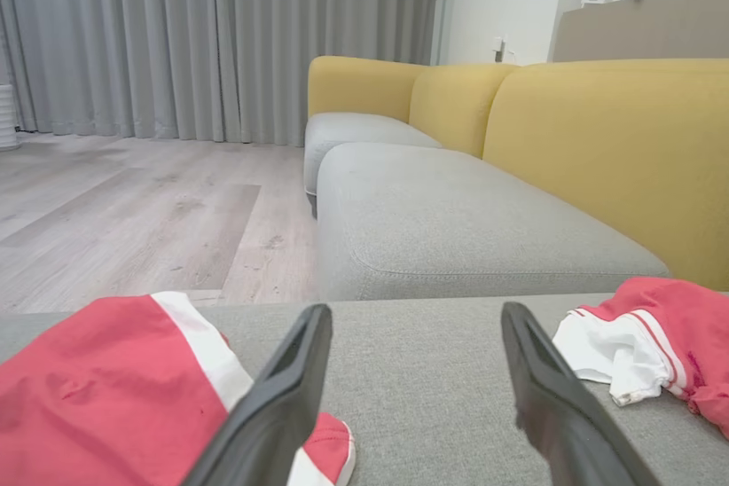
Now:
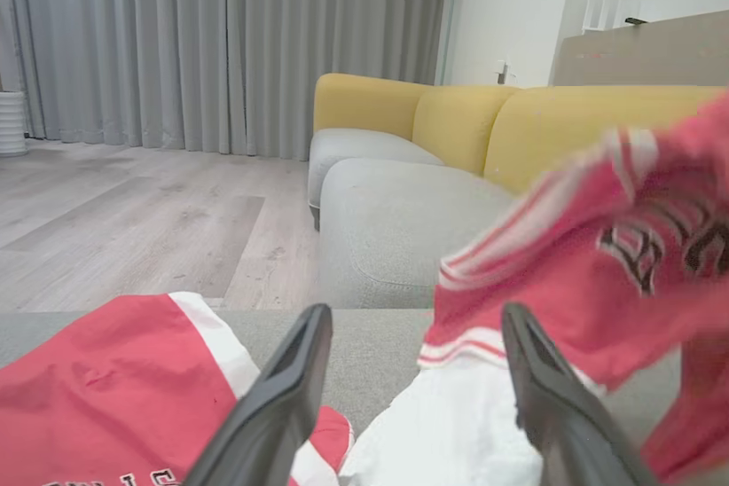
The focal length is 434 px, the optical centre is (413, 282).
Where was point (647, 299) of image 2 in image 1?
moved
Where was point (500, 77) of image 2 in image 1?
[498, 55]
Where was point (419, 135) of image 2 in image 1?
[416, 117]
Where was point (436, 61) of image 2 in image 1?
[431, 40]
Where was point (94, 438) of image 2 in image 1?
[70, 458]
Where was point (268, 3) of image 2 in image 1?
out of view
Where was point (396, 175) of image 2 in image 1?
[394, 159]
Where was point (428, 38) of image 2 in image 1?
[423, 17]
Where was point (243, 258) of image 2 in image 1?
[240, 248]
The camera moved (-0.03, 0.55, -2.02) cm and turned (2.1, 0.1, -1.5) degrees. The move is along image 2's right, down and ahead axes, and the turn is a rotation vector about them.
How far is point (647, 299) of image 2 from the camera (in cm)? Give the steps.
In image 1: it moved, so can't triangulate
Depth: about 18.6 cm
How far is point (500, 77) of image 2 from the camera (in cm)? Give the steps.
In image 1: (498, 55)
Lens distortion: small
With the camera's turn undone = (498, 55) rotated by (-2.1, -0.1, 1.5) degrees = (501, 77)
Shift in x = 501 - 500 = 1 px, too small to triangulate
Depth: about 222.9 cm
